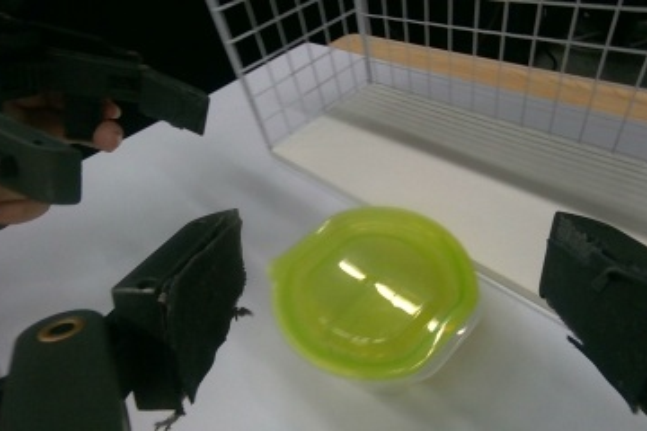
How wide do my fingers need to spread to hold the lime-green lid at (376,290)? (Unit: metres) Somewhere near 0.101 m.
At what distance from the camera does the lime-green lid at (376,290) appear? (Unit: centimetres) Roughly 20.6 cm.
